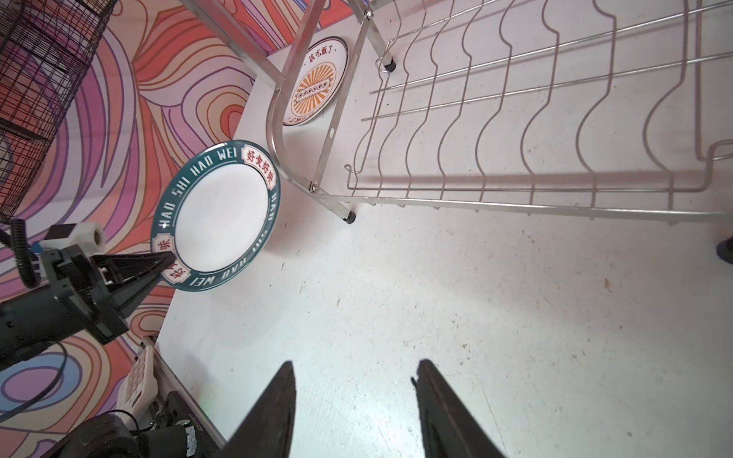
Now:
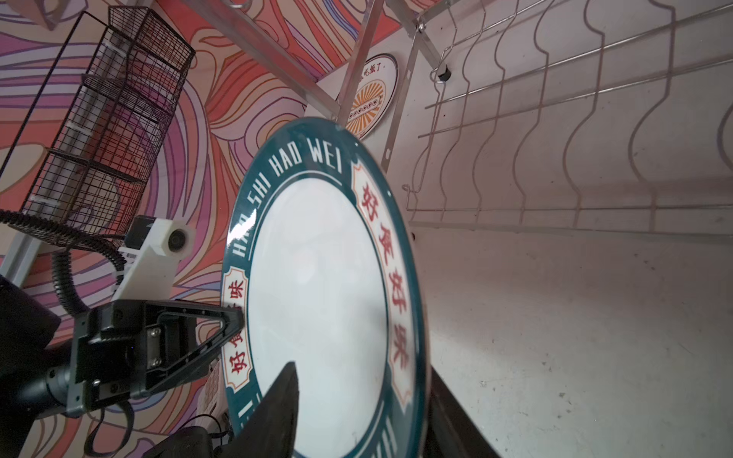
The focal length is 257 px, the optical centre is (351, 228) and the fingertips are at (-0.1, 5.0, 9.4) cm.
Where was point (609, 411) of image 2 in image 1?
[495, 354]
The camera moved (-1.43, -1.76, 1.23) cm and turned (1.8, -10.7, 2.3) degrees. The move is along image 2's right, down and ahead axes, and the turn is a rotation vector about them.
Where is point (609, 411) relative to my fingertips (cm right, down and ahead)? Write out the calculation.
In image 1: (495, 354)
Lens distortion: small
Corrected for the turn = (495, 354) rotated by (-1.8, 10.7, -2.3) degrees = (576, 375)
Parallax in y = 375 − 411 = -36 px
Pixels from centre = 375 − 228 = 147 px
Depth = (focal length × move down − pixels from centre × move ahead) / parallax = (257 × (-1.76) − 147 × 1.23) / (-36) = (-452.32 − 180.81) / (-36) = -633.13 / (-36) = 17.6 cm
Right of the camera ≈ 17.7 cm
Down from the camera ≈ 11.8 cm
Offset = (right, down, depth) − fingertips = (17.7, 11.8, 17.6) − (-0.1, 5.0, 9.4) = (17.8, 6.8, 8.2) cm
Between the fingers? no
